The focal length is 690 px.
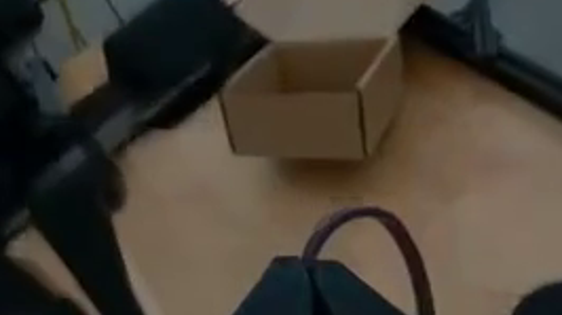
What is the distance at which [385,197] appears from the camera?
19.21 inches

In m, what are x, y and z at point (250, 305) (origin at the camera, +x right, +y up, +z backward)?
(-0.004, -0.018, -0.085)

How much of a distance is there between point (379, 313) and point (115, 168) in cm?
13.9

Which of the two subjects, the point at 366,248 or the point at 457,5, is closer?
the point at 366,248

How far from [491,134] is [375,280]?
0.14m

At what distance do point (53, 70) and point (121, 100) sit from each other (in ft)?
1.79

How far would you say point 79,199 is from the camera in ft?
0.65

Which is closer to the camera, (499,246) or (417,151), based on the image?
(499,246)

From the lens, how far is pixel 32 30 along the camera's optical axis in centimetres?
15.9

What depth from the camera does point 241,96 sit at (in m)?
0.48

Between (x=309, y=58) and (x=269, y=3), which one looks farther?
(x=269, y=3)

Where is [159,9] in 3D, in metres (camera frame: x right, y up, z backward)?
(-0.037, 0.045, -0.207)

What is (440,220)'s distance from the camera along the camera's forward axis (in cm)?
46.2

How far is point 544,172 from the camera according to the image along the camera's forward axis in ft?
1.53

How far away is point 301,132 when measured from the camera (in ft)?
1.56

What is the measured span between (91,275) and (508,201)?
32.7 centimetres

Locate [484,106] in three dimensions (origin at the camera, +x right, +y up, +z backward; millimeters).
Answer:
(150, 37, -521)

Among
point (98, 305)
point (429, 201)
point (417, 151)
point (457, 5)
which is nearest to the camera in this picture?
point (98, 305)

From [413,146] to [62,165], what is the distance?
351mm

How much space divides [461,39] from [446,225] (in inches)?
6.64

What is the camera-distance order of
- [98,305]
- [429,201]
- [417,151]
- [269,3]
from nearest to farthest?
1. [98,305]
2. [429,201]
3. [417,151]
4. [269,3]

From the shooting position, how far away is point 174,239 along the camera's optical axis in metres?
0.52

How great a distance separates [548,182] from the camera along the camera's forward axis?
1.505ft
